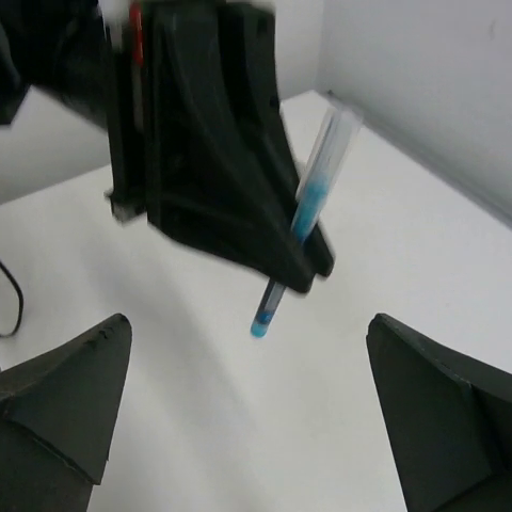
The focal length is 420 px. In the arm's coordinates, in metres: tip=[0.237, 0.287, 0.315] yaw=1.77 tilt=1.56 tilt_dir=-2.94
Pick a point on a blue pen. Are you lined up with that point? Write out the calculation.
Blue pen: pixel (340, 125)
Where the gripper would land if it went straight down: (258, 511)
Error right in the image ~ 0.032 m
Error up in the image ~ 0.050 m
Image right, in the arm's axes = (cos(yaw), sin(yaw)) = (cos(1.77), sin(1.77)) = (-0.198, 0.980)
Image up, in the arm's axes = (-sin(yaw), cos(yaw)) = (-0.980, -0.198)
Move = error right * image right + error up * image up = 0.032 * (-0.198, 0.980) + 0.050 * (-0.980, -0.198) = (-0.055, 0.021) m
New position = tip + move = (0.237, 0.287) + (-0.055, 0.021) = (0.182, 0.308) m
Length of the move = sqrt((-0.055)**2 + 0.021**2) = 0.059 m
Lined up (within 0.02 m)? 0.059 >= 0.02, so no
